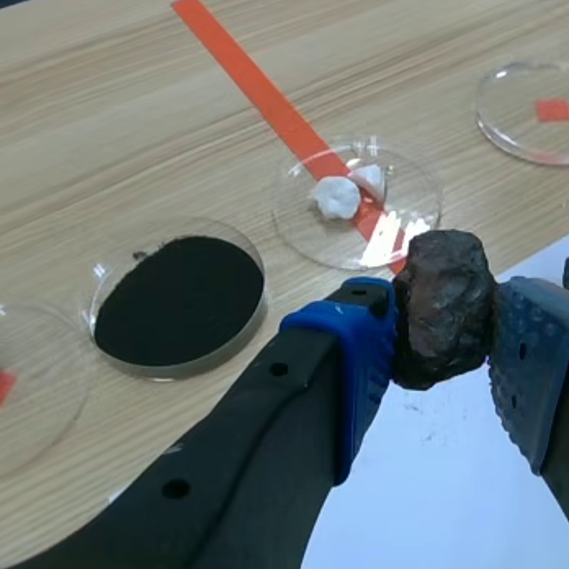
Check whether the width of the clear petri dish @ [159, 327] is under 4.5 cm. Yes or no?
no

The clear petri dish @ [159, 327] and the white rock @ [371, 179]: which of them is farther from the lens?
the white rock

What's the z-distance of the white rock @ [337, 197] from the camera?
32.5 cm

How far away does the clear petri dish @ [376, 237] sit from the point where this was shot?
32.6 cm

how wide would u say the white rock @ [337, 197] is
2.5 cm

